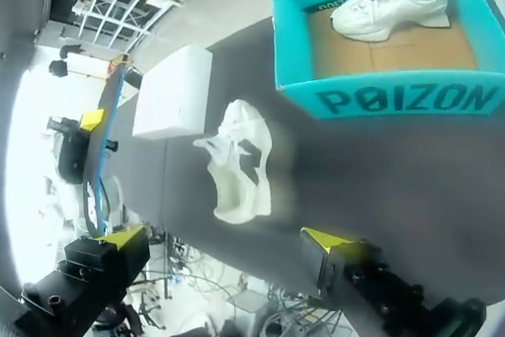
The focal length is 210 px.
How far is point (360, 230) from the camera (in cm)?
30.4
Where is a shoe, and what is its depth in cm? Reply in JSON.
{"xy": [240, 147], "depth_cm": 43.5}
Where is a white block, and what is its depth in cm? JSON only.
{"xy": [175, 88], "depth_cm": 61.5}
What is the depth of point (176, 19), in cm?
284.0
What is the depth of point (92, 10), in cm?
263.1
